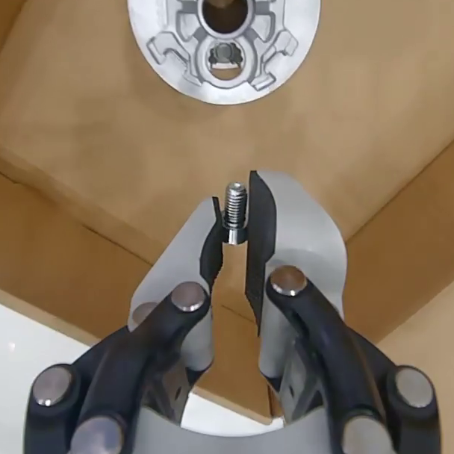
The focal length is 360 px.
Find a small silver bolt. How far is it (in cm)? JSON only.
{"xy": [234, 213], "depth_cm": 12.0}
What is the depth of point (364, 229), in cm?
21.5
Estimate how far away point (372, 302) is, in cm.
18.3
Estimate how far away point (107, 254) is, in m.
0.197
